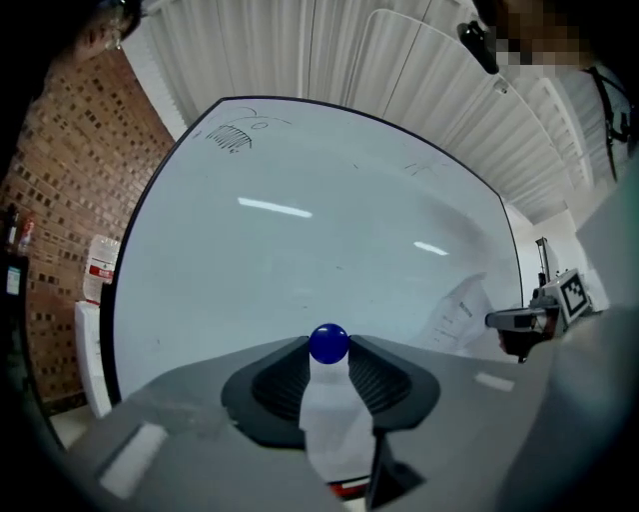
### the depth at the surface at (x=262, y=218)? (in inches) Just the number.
8.1

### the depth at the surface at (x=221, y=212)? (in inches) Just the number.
7.8

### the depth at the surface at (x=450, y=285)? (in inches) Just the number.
9.5

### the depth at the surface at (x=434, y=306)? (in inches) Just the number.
8.9

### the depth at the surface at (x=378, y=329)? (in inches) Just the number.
8.0

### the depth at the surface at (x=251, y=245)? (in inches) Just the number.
7.7

